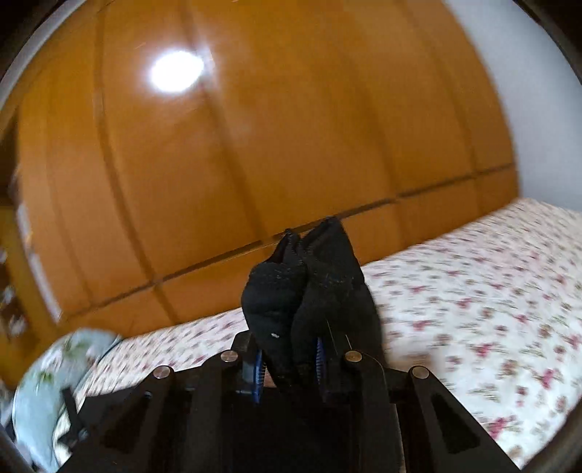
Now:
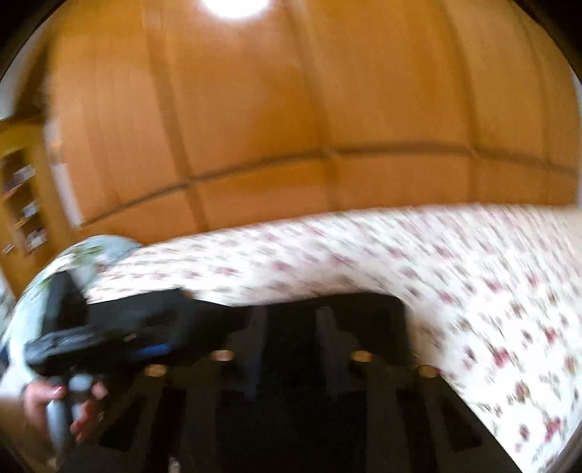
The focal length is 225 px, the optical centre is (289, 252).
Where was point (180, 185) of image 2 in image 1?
[147, 284]
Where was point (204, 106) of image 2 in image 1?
[154, 213]
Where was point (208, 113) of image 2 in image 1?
[158, 219]
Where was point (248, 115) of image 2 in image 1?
[191, 218]
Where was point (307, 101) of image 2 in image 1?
[238, 198]
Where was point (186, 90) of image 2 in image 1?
[136, 198]
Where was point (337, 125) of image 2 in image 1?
[267, 214]
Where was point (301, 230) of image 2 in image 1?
hidden
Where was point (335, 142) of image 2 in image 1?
[268, 230]
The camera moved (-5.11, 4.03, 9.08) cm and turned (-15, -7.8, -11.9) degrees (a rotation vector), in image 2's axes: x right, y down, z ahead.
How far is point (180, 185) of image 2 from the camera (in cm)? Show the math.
Same point in image 1: (147, 284)
Lens distortion: too large to triangulate
Depth ≈ 56.6 cm
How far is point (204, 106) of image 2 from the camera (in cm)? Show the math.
Same point in image 1: (154, 213)
Lens distortion: too large to triangulate
Depth ≈ 43.7 cm
